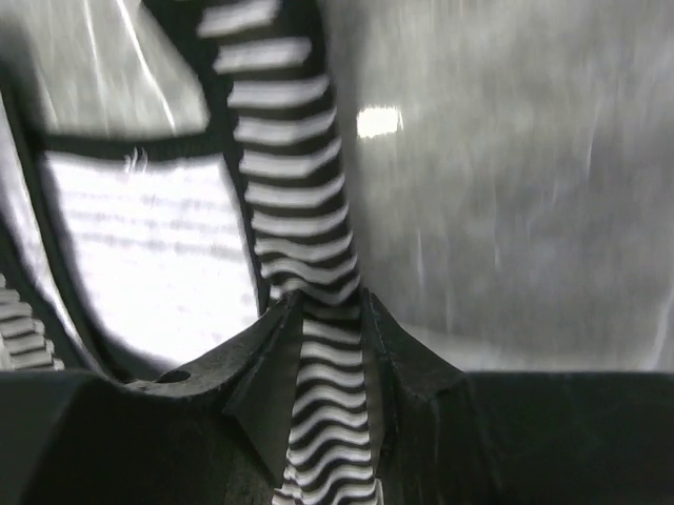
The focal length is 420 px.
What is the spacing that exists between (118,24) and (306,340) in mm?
128

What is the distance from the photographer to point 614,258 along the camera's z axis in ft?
0.40

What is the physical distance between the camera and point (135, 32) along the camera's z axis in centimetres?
13.9

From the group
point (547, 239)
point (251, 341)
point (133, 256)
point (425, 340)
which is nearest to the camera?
point (251, 341)

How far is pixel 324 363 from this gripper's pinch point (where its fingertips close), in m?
0.03

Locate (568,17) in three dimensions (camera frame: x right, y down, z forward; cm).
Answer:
(5.8, -6.0, 10.6)

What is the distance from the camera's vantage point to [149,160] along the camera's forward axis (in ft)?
0.51

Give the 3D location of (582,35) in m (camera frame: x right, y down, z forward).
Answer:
(0.062, -0.056, 0.106)

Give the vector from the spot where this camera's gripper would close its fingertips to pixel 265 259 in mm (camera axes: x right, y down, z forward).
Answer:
(-24, -15, 1)

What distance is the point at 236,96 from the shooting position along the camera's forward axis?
0.427 ft

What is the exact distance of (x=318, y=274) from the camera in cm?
14.3

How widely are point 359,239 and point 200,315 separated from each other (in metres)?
0.08

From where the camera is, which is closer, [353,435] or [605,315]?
[605,315]

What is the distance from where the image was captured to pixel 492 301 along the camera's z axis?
13.7 centimetres

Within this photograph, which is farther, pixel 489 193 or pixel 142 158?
pixel 142 158

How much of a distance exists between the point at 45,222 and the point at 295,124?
129 millimetres

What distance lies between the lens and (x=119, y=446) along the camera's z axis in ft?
0.12

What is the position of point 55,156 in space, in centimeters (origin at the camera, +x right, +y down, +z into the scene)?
(-11.8, -3.8, 16.6)

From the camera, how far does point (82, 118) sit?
157mm

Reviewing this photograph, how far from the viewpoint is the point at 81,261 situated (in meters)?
0.18

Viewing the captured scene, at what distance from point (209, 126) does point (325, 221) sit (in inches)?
2.06

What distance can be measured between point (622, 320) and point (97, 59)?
198mm

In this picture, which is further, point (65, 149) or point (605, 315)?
point (65, 149)

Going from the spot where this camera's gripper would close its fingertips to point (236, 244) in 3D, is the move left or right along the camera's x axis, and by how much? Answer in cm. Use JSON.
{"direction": "left", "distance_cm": 3.6}

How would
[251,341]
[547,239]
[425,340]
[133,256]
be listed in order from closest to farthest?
[251,341], [547,239], [425,340], [133,256]

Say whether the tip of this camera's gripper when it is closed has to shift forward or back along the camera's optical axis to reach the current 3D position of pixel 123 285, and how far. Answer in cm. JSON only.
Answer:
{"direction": "forward", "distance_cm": 3.1}
